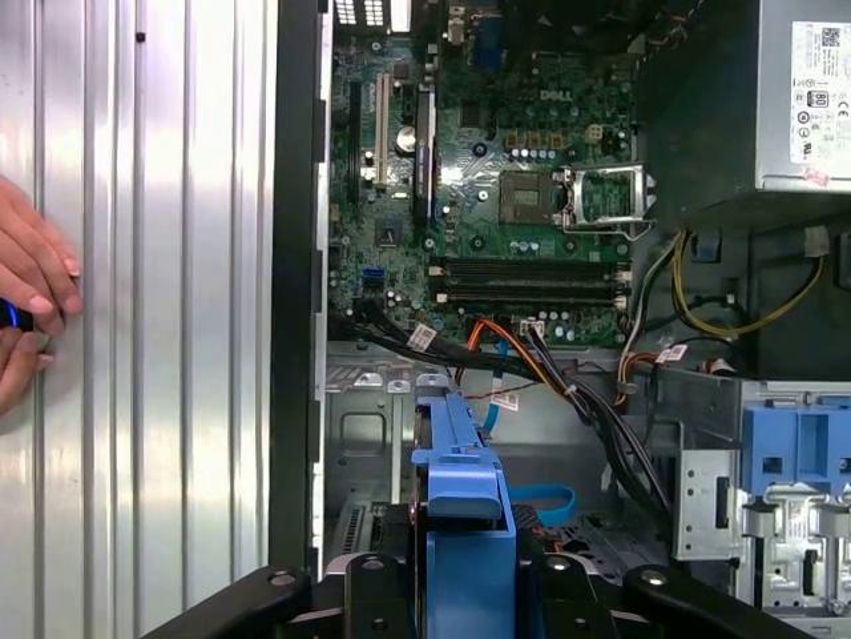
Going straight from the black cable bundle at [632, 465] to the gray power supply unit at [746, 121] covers 23.5cm.
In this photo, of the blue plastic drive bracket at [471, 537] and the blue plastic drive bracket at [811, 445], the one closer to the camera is the blue plastic drive bracket at [471, 537].
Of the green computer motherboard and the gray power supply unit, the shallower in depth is the gray power supply unit.
